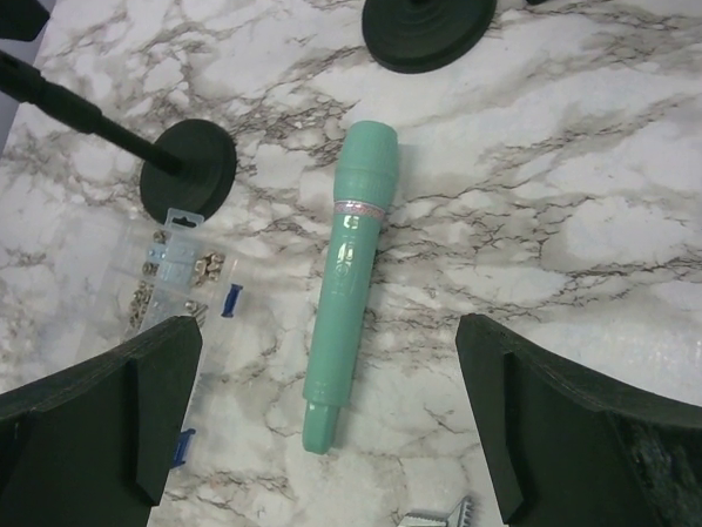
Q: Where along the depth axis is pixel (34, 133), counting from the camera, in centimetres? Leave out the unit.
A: 58.2
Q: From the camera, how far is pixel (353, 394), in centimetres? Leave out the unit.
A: 33.1
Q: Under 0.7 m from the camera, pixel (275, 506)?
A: yes
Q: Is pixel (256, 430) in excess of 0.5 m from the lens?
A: no
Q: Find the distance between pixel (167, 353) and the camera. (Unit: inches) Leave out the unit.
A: 4.9
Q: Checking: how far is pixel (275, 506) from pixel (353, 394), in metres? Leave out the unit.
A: 0.103
